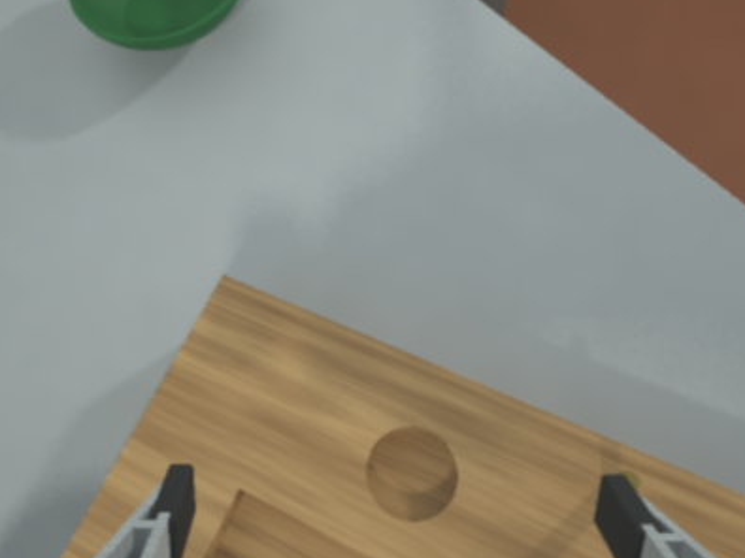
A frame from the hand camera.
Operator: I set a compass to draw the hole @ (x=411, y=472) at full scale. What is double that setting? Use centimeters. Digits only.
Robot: 3.0
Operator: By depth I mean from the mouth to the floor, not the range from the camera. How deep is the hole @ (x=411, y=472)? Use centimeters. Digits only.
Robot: 0.9
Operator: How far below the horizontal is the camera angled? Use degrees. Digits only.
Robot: 67
